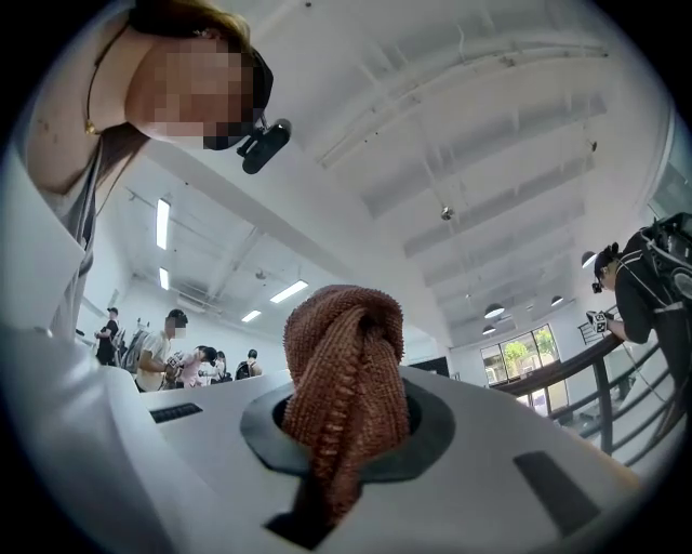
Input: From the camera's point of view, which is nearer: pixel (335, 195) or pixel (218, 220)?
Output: Pixel (335, 195).
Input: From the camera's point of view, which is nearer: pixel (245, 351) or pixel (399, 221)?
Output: Pixel (399, 221).
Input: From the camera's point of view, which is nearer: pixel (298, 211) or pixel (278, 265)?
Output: Pixel (298, 211).
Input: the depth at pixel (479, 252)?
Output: 3.48 meters.
